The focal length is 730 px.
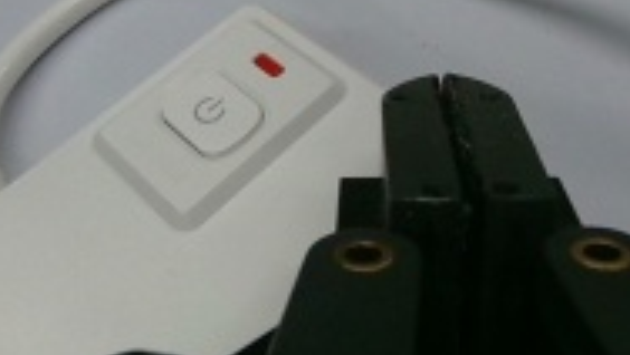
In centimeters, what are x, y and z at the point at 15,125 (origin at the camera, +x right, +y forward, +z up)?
(-6.7, 17.0, 1.2)

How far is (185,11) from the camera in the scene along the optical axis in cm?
18.1

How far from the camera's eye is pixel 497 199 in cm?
7.6

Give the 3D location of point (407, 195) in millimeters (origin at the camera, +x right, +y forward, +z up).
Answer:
(10, 79, -2)

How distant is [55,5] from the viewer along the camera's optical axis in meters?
0.182

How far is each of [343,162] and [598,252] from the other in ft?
0.186

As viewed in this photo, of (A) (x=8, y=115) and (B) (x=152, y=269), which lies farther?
(A) (x=8, y=115)

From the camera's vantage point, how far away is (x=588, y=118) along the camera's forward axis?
0.486 feet

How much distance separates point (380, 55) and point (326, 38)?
0.046 ft

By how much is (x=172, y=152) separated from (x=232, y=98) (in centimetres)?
1.4

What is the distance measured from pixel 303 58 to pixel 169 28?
0.058 m

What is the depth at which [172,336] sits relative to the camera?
11.2 cm

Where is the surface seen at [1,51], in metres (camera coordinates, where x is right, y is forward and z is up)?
(-0.073, 0.175, 0.030)

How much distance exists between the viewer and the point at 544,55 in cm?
15.8

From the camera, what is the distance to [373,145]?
0.121 meters

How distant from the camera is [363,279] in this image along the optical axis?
0.069 m

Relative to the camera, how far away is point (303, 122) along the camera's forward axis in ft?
0.418

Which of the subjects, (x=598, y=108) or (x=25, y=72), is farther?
(x=25, y=72)

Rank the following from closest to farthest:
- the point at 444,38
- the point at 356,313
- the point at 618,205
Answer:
the point at 356,313 → the point at 618,205 → the point at 444,38

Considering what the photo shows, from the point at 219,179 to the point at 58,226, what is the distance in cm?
2.8

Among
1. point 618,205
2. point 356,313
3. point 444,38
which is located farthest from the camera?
point 444,38

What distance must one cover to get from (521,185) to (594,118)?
0.263 feet

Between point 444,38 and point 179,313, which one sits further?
point 444,38
